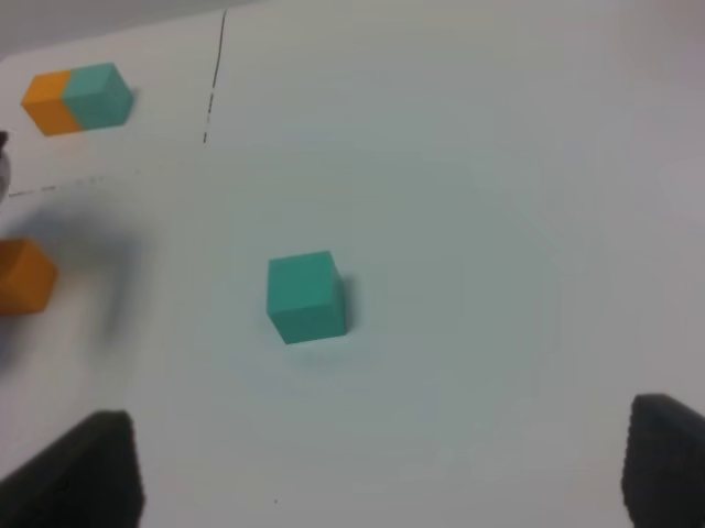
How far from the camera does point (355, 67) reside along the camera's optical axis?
596 millimetres

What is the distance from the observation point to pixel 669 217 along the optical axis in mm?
429

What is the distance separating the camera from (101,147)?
0.594 meters

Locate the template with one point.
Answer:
[77, 99]

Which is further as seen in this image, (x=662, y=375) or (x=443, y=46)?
(x=443, y=46)

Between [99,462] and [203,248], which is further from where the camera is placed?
[203,248]

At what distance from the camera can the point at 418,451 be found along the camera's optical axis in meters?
0.364

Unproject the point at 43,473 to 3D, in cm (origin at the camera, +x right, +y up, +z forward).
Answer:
(-4.3, -2.9, 9.3)

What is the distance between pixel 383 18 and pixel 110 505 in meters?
0.601

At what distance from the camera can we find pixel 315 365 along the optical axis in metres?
0.411

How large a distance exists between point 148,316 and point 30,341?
8.6 centimetres

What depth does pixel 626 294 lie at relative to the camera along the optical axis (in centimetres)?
40.0

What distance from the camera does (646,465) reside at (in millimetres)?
112

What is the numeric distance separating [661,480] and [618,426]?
0.266m

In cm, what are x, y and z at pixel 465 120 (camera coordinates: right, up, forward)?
(9.1, 11.7, 52.4)

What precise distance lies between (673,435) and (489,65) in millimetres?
504

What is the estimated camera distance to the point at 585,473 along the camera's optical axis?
0.341 m

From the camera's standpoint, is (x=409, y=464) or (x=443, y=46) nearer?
(x=409, y=464)
